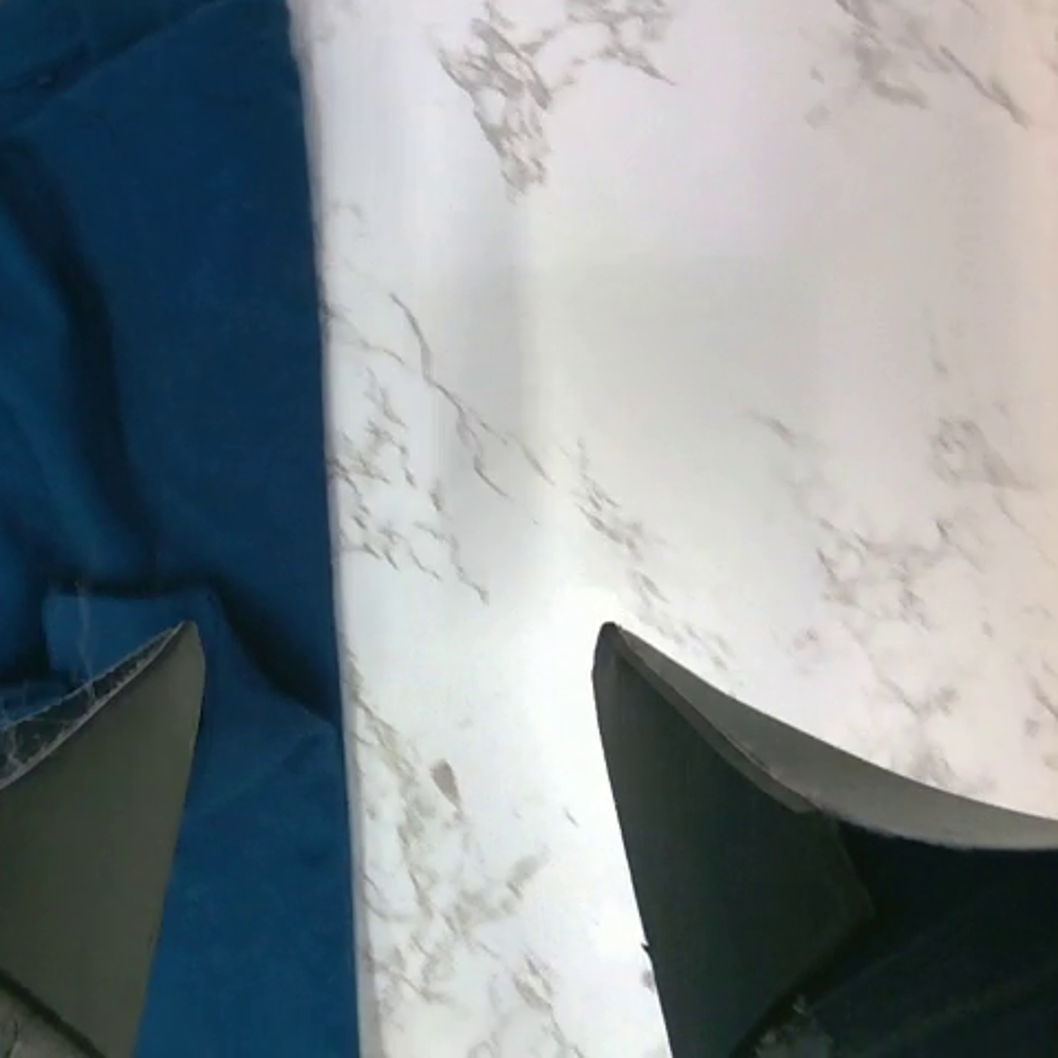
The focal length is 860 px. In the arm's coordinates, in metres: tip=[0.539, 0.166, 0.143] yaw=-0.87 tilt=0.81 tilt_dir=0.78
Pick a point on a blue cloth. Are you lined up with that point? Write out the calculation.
Blue cloth: at (16, 342)
Going straight down, the gripper lands at: (429, 573)
Offset right in the image ~ -0.118 m
Offset up in the image ~ 0.071 m
Image right, in the arm's axes = (cos(yaw), sin(yaw)) = (cos(-0.87), sin(-0.87)) = (0.645, -0.764)
Image up, in the arm's axes = (-sin(yaw), cos(yaw)) = (0.764, 0.645)
Move = offset right * image right + offset up * image up = -0.118 * (0.645, -0.764) + 0.071 * (0.764, 0.645) = (-0.022, 0.136) m
Goal = tip + move = (0.539, 0.166) + (-0.022, 0.136) = (0.517, 0.302) m
Length of the move = sqrt((-0.022)**2 + 0.136**2) = 0.138 m
Lined up (within 0.02 m)? 0.138 >= 0.02, so no
